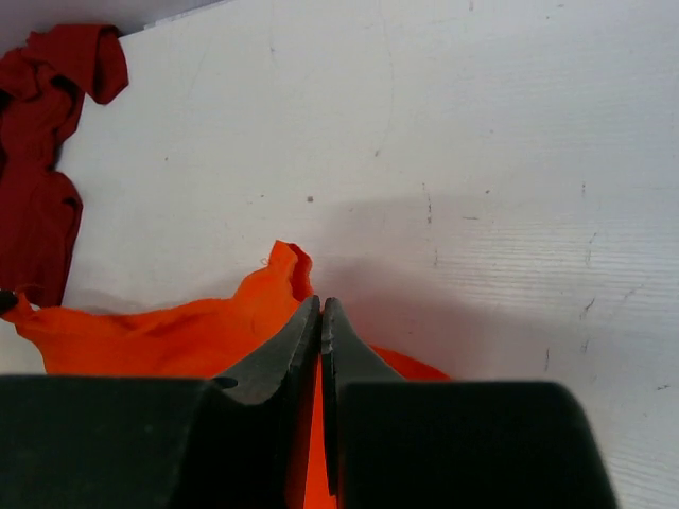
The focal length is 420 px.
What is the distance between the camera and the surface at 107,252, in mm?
522mm.
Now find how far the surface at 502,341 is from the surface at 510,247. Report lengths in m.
0.068m.
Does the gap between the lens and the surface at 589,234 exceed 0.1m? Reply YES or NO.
YES.
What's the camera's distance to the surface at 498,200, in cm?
30.3cm.
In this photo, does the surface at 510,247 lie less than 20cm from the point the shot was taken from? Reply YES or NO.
NO.
